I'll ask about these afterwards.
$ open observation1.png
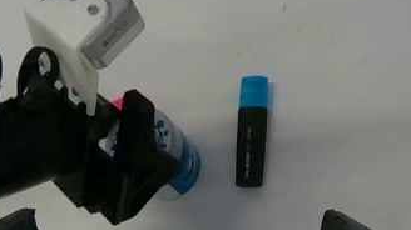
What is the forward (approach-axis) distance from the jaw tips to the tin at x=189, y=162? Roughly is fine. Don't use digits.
One hundred ninety-three millimetres
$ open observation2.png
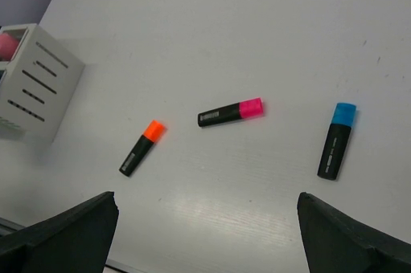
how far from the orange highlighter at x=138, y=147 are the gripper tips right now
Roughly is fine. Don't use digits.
Four hundred two millimetres
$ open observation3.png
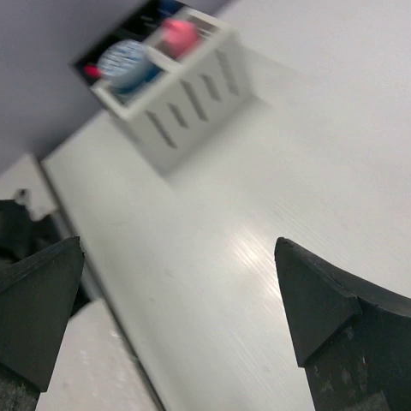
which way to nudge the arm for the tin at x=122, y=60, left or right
Left
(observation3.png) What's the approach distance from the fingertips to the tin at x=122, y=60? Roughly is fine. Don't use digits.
Three hundred thirty-seven millimetres
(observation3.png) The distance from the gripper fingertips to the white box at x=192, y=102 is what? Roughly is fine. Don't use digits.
Three hundred fifty-nine millimetres
